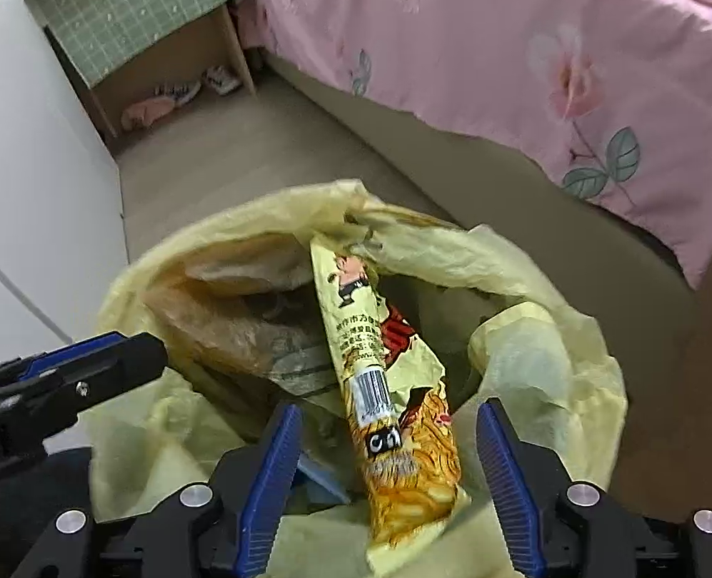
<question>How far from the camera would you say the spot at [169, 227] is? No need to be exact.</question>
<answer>112 cm</answer>
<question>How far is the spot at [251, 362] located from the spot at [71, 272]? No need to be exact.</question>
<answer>67 cm</answer>
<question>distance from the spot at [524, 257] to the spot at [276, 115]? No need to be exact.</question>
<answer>129 cm</answer>
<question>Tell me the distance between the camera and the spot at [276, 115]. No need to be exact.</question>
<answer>132 cm</answer>
